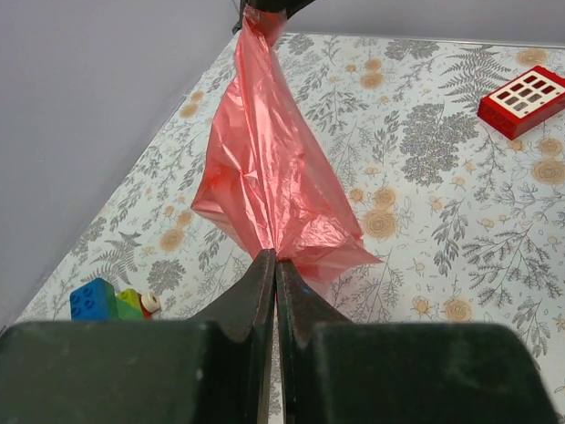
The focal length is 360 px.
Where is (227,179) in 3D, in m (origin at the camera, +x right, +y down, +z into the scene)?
(-0.028, -0.017, 0.184)

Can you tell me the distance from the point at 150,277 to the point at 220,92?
392 mm

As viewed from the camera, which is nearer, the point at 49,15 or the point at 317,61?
the point at 49,15

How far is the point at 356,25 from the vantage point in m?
0.716

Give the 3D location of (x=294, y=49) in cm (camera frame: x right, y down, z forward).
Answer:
(2.5, -32.7, 72.3)

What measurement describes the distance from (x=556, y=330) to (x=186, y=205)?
51.0 centimetres

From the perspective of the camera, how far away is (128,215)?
61.1cm

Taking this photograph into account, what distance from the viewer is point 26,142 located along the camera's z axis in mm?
526

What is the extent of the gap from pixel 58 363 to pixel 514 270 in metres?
0.469

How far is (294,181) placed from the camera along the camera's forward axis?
0.522 feet

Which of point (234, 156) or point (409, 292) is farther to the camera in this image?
point (409, 292)

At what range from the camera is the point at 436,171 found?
49.3 centimetres

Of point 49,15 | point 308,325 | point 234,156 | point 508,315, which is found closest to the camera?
point 308,325

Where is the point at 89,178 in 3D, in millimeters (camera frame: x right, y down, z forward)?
(-341, -60, 626)

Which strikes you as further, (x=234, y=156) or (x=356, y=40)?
(x=356, y=40)

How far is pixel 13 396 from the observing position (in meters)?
0.029

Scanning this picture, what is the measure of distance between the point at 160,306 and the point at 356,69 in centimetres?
51.4

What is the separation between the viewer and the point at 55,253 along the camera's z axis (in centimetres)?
60.2

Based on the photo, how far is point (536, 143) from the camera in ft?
1.556

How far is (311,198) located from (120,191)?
0.586 metres

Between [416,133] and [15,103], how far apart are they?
0.584 metres

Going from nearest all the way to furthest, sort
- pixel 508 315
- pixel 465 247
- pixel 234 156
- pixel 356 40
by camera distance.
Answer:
pixel 234 156
pixel 508 315
pixel 465 247
pixel 356 40

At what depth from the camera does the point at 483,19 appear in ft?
1.969
